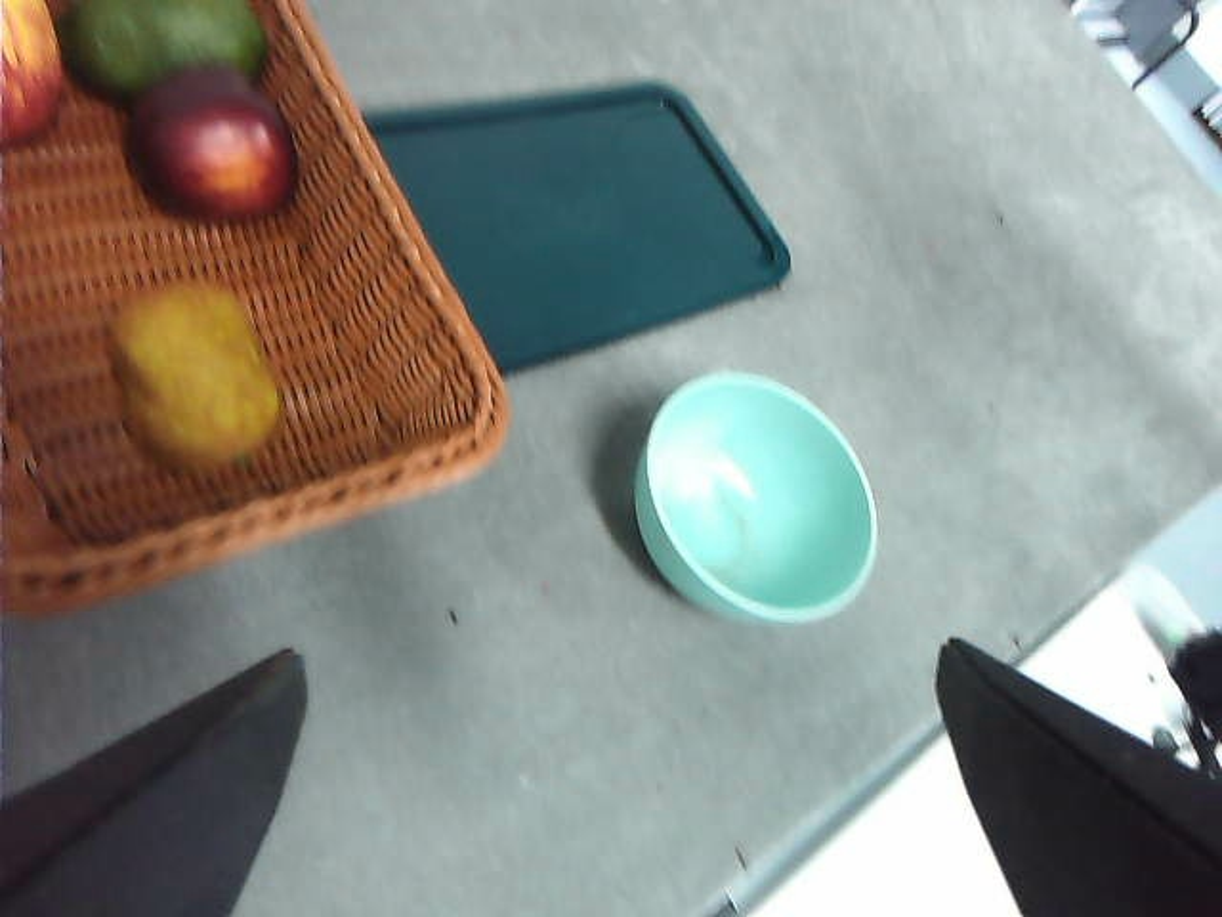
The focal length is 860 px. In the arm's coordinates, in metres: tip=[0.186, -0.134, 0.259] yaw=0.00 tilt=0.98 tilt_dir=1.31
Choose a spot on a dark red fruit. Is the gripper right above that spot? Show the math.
Dark red fruit: at (212, 146)
Spot straight below the gripper: (390, 883)
Offset right in the image ≈ -0.118 m
Offset up in the image ≈ 0.254 m
Image right, in the arm's axes = (cos(yaw), sin(yaw)) = (cos(0.00), sin(0.00)) = (1.000, 0.000)
Image up, in the arm's axes = (-sin(yaw), cos(yaw)) = (0.000, 1.000)
Move = offset right × image right + offset up × image up = -0.118 × (1.000, 0.000) + 0.254 × (0.000, 1.000) = (-0.118, 0.254) m
New position = tip + move = (0.186, -0.134) + (-0.118, 0.254) = (0.068, 0.120) m
Distance to move = √((-0.118)² + 0.254²) = 0.280 m
Lined up (within 0.02 m)? 0.280 ≥ 0.02, so no
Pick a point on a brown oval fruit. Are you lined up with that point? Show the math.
Brown oval fruit: at (197, 373)
Spot straight below the gripper: (390, 883)
Offset right in the image ≈ -0.099 m
Offset up in the image ≈ 0.151 m
Image right, in the arm's axes = (cos(yaw), sin(yaw)) = (cos(0.00), sin(0.00)) = (1.000, 0.000)
Image up, in the arm's axes = (-sin(yaw), cos(yaw)) = (0.000, 1.000)
Move = offset right × image right + offset up × image up = -0.099 × (1.000, 0.000) + 0.151 × (0.000, 1.000) = (-0.099, 0.151) m
New position = tip + move = (0.186, -0.134) + (-0.099, 0.151) = (0.087, 0.017) m
Distance to move = √((-0.099)² + 0.151²) = 0.181 m
Lined up (within 0.02 m)? 0.181 ≥ 0.02, so no
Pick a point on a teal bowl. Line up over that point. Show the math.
Teal bowl: at (758, 497)
Spot straight below the gripper: (390, 883)
Offset right in the image ≈ 0.163 m
Offset up in the image ≈ 0.190 m
Image right, in the arm's axes = (cos(yaw), sin(yaw)) = (cos(0.00), sin(0.00)) = (1.000, 0.000)
Image up, in the arm's axes = (-sin(yaw), cos(yaw)) = (0.000, 1.000)
Move = offset right × image right + offset up × image up = 0.163 × (1.000, 0.000) + 0.190 × (0.000, 1.000) = (0.163, 0.190) m
New position = tip + move = (0.186, -0.134) + (0.163, 0.190) = (0.349, 0.056) m
Distance to move = √(0.163² + 0.190²) = 0.250 m
Already lined up (within 0.02 m)? 0.250 ≥ 0.02, so no
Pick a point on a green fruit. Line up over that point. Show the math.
Green fruit: at (163, 39)
Spot straight below the gripper: (390, 883)
Offset right in the image ≈ -0.150 m
Offset up in the image ≈ 0.305 m
Image right, in the arm's axes = (cos(yaw), sin(yaw)) = (cos(0.00), sin(0.00)) = (1.000, 0.000)
Image up, in the arm's axes = (-sin(yaw), cos(yaw)) = (0.000, 1.000)
Move = offset right × image right + offset up × image up = -0.150 × (1.000, 0.000) + 0.305 × (0.000, 1.000) = (-0.150, 0.305) m
New position = tip + move = (0.186, -0.134) + (-0.150, 0.305) = (0.036, 0.171) m
Distance to move = √((-0.150)² + 0.305²) = 0.340 m
Already lined up (within 0.02 m)? 0.340 ≥ 0.02, so no
